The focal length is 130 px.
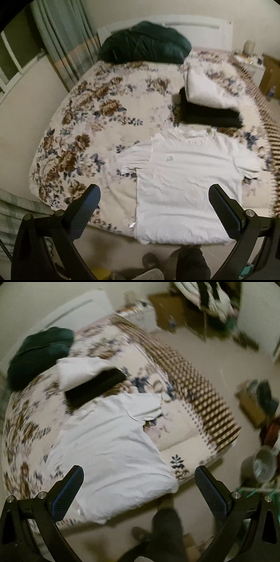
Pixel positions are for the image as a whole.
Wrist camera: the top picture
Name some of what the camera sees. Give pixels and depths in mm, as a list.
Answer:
- bed (83, 134): 768 mm
- bundled dark green blanket (146, 45): 966 mm
- white T-shirt (187, 183): 478 mm

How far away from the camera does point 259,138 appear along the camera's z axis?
1.535 feet

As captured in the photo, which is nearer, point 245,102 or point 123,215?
point 123,215

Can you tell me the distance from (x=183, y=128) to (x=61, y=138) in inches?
31.11

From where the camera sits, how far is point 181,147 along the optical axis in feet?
1.884

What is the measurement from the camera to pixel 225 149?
50.0 cm

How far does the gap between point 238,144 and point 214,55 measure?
107.5cm

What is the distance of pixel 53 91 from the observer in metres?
1.183

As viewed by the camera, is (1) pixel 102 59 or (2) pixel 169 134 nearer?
(2) pixel 169 134

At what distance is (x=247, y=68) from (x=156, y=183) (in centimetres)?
163.2

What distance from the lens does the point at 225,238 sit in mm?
330

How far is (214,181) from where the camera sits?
1.454 ft

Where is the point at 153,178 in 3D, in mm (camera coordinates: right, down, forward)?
(53, 158, 532)

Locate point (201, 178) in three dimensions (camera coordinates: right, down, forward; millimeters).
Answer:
(242, 154, 469)

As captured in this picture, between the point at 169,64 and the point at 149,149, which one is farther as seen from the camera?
the point at 169,64

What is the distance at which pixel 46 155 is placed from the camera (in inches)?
30.45

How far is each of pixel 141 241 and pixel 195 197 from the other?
0.300 metres

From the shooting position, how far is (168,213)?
0.444 metres
